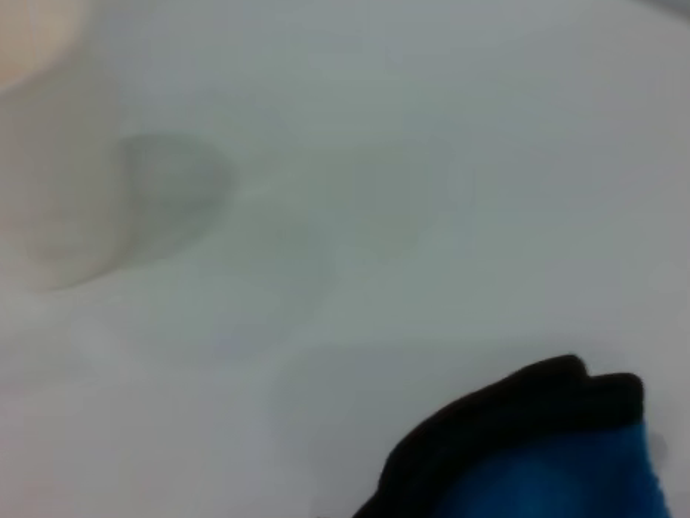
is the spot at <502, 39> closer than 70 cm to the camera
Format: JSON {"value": true}
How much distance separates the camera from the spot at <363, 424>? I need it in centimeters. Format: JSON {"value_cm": 22.7}
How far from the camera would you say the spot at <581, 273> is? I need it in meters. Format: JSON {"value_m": 0.254}
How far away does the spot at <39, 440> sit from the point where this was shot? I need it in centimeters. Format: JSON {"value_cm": 23.4}
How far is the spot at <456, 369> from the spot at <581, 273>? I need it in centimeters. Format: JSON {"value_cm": 4.8}
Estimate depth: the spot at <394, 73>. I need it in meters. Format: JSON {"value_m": 0.326}
